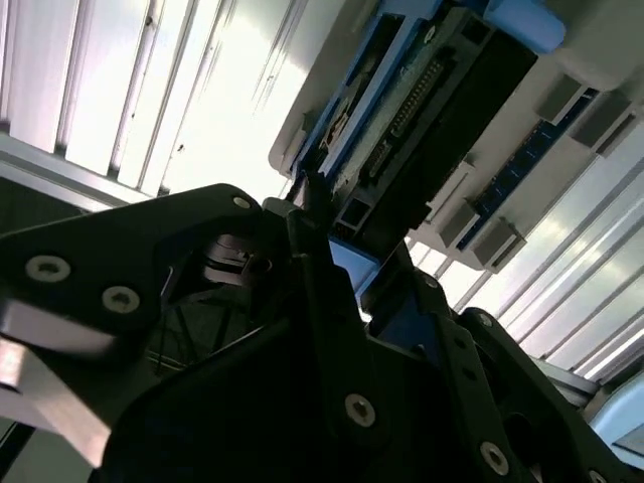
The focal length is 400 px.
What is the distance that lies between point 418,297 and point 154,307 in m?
0.073

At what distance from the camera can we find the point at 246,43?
26.3 centimetres

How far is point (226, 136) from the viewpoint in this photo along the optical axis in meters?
0.295

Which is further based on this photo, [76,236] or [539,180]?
[539,180]

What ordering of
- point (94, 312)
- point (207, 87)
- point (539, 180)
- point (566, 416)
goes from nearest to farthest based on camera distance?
point (94, 312), point (566, 416), point (207, 87), point (539, 180)

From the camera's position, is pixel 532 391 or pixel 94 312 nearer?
pixel 94 312

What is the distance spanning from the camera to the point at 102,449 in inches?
2.25

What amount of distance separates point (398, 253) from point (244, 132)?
19.7cm

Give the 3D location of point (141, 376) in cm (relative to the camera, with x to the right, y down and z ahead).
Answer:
(-2.9, 2.3, 6.5)

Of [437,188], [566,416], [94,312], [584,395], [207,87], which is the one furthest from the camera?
[584,395]

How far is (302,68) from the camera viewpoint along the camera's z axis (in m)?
0.271

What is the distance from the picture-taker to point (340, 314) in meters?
0.082

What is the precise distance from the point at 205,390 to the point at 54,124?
30.6cm

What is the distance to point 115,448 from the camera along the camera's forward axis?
2.06 inches

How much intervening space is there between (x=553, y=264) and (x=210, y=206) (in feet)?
1.127

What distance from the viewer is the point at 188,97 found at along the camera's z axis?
28.1 cm

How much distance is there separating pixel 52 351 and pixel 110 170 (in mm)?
285

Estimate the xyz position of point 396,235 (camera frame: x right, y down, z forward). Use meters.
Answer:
(0.023, -0.001, 0.119)

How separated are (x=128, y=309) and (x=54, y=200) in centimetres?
32.1

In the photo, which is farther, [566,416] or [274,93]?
[274,93]

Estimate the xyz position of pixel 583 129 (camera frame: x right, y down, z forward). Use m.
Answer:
(0.185, -0.078, 0.278)

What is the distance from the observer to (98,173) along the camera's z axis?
308 mm

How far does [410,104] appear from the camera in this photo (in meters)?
0.105
